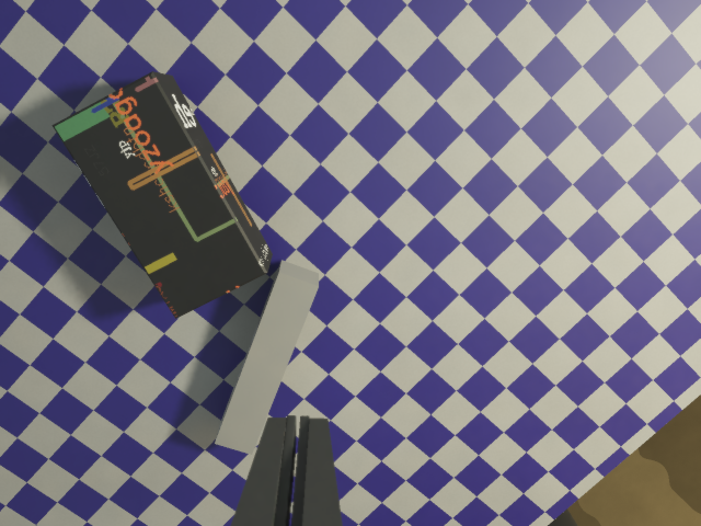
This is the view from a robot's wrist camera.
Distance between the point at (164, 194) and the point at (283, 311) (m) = 0.059
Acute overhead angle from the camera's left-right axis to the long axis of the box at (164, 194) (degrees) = 64
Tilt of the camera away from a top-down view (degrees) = 16
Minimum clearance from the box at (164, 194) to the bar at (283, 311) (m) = 0.004
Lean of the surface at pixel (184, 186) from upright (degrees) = 90
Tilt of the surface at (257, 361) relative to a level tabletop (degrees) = 0
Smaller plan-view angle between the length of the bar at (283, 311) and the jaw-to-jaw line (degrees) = 71
